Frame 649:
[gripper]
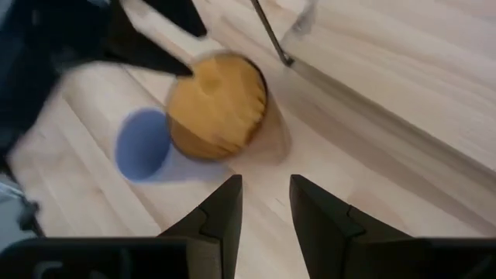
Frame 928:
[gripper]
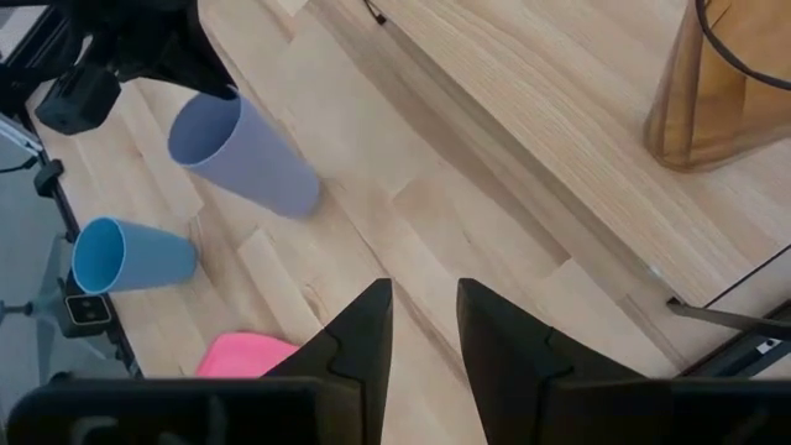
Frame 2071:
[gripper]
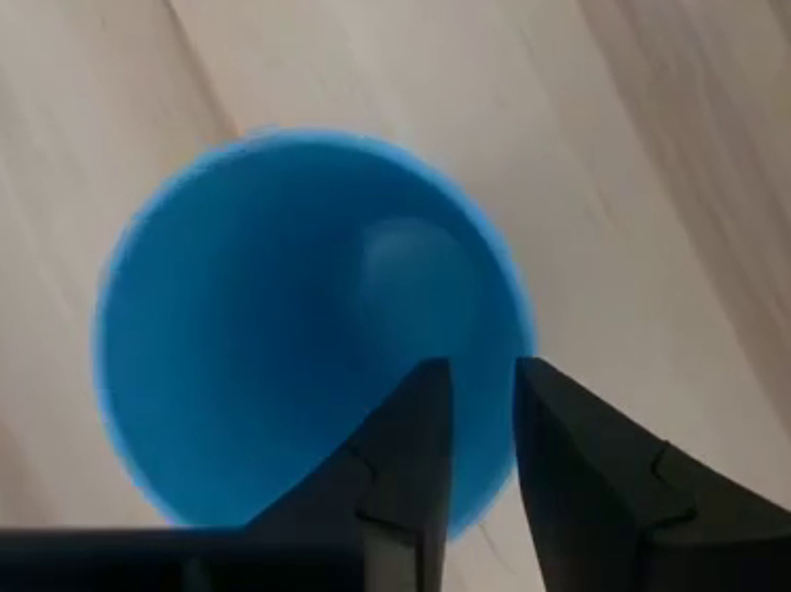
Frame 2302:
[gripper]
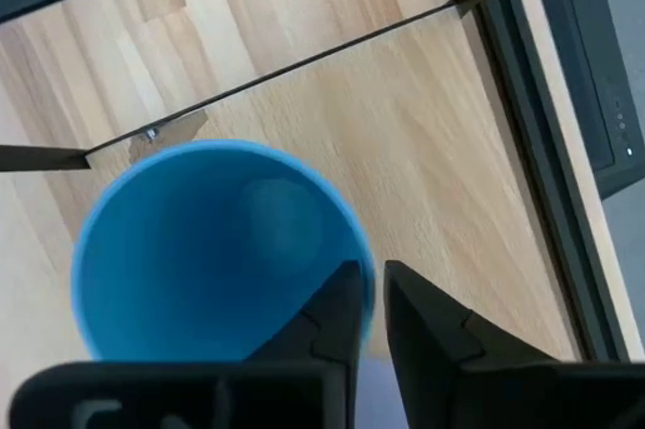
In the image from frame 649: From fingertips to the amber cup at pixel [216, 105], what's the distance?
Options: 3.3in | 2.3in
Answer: 3.3in
